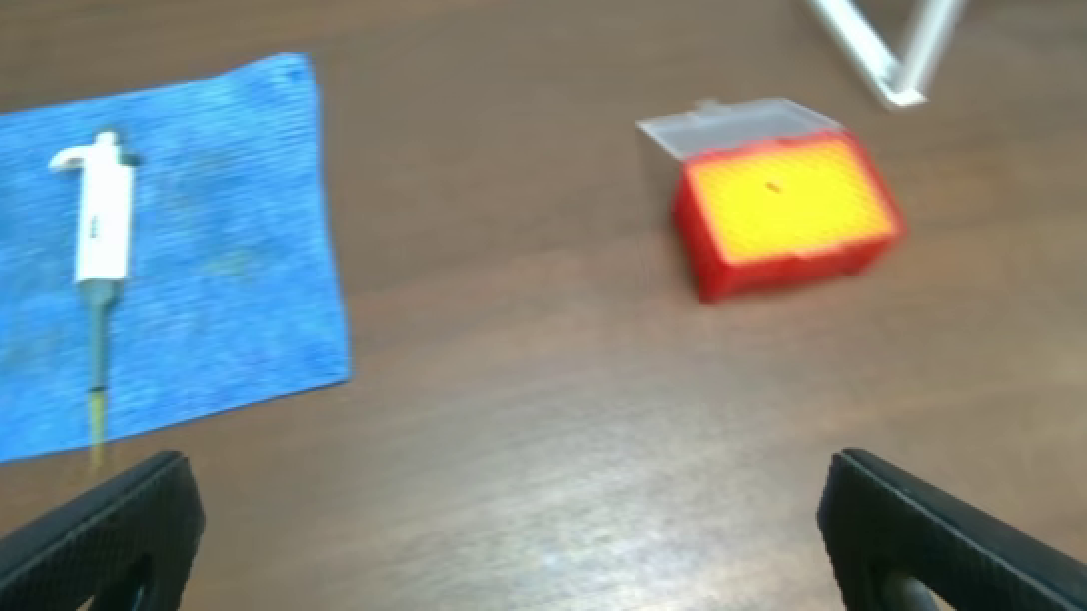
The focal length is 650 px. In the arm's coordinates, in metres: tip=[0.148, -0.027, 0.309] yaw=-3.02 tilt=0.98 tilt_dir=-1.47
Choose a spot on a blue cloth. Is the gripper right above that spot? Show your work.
Blue cloth: pixel (230, 328)
Going straight down, the gripper lands at: (505, 587)
Gap right in the image ≈ -0.197 m
Gap up in the image ≈ 0.153 m
Image right, in the arm's axes = (cos(yaw), sin(yaw)) = (cos(-3.02), sin(-3.02)) = (-0.993, -0.121)
Image up, in the arm's axes = (-sin(yaw), cos(yaw)) = (0.121, -0.993)
Move = gap right · image right + gap up · image up = -0.197 · (-0.993, -0.121) + 0.153 · (0.121, -0.993) = (0.214, -0.128) m
Target = tip + move = (0.148, -0.027) + (0.214, -0.128) = (0.362, -0.155) m
Length of the move = √(0.214² + (-0.128)²) = 0.249 m
Lined up (within 0.02 m)? 0.249 ≥ 0.02, so no
